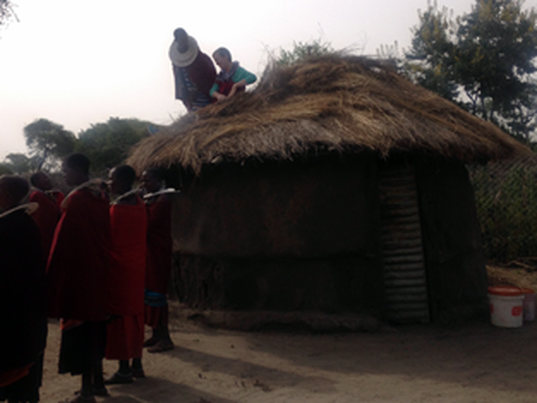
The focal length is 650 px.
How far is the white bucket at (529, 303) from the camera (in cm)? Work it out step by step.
Edges: (529, 289), (529, 322)
Real span ≈ 36.1 cm
Apparent span = 322 - 289 = 33 px
Distance = focal length × real span / apparent span = 650 × 36.1 / 33 = 711.1 cm
